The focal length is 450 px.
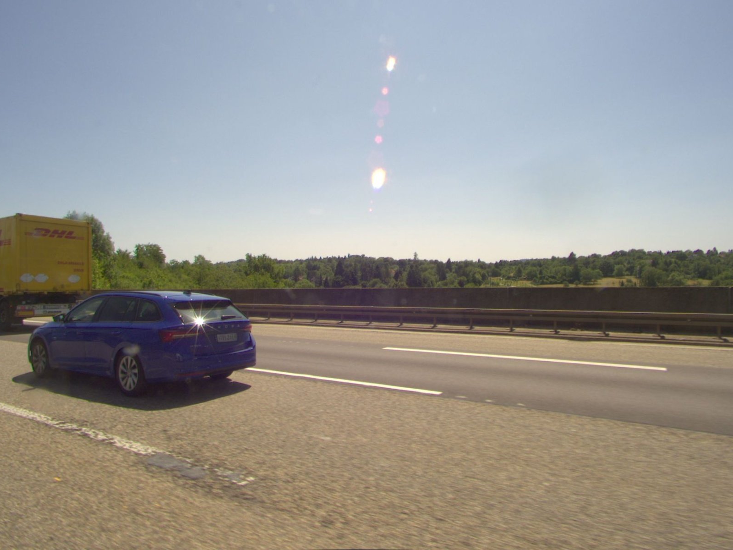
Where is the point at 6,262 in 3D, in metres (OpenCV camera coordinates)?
(-13.01, -0.44, 16.00)

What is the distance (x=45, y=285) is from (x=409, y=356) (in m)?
14.1

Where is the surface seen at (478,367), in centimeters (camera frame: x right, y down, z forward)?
(214, 171, 864)

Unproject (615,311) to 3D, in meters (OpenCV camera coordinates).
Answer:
(7.65, 1.09, 13.95)

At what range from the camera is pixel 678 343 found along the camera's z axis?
11736mm

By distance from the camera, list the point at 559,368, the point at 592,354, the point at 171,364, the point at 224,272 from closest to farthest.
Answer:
the point at 171,364 < the point at 559,368 < the point at 592,354 < the point at 224,272

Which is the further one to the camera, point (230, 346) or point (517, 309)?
point (517, 309)

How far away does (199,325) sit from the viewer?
5920 mm

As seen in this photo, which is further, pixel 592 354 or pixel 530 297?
pixel 530 297

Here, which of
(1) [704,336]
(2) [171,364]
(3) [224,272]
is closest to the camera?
(2) [171,364]

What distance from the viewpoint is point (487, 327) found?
15.5 m

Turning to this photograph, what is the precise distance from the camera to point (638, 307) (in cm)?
1366

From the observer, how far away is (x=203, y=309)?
6267mm

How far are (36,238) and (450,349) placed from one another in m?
15.0

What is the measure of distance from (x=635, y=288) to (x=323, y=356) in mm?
9831

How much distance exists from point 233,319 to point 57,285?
45.8 ft

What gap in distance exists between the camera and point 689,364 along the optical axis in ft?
29.5

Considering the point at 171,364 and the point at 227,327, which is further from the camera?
the point at 227,327

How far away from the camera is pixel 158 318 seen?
6.12 metres

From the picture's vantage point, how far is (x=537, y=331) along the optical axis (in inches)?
562

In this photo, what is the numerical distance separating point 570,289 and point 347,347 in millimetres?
7792

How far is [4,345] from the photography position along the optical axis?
11942 mm

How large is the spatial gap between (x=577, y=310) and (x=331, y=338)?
789 centimetres
